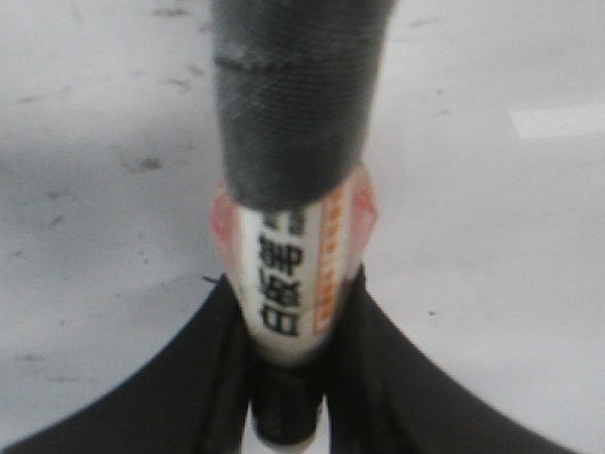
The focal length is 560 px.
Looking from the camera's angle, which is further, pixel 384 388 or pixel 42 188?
pixel 42 188

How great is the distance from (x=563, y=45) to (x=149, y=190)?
0.266 feet

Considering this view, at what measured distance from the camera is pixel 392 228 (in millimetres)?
124

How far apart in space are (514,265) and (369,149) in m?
0.052

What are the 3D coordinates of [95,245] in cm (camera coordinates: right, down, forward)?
(-4.6, 0.4, 12.5)

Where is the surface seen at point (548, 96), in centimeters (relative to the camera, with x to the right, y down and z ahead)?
(4.4, -2.3, 10.1)

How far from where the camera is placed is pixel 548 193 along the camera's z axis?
0.118 metres

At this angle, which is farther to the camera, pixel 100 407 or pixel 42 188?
pixel 42 188

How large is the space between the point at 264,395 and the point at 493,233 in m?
0.061

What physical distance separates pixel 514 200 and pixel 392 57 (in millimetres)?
45

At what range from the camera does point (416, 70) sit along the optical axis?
0.314 ft

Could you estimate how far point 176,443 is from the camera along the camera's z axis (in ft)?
0.205

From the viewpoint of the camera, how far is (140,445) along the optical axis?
0.062 m

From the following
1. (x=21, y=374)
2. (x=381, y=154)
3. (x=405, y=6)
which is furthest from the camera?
(x=21, y=374)

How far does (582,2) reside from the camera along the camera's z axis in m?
0.088

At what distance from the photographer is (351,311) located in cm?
10.0

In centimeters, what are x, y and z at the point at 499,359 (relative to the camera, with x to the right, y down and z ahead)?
(5.6, 3.7, 16.4)

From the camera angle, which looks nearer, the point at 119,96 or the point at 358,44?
the point at 358,44

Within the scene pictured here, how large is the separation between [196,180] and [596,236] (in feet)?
0.293

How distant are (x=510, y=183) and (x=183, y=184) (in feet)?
0.219

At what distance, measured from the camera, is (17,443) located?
6.4 centimetres

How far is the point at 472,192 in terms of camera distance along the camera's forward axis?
11.7 centimetres

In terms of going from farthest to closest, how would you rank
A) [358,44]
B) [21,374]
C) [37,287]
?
[21,374], [37,287], [358,44]
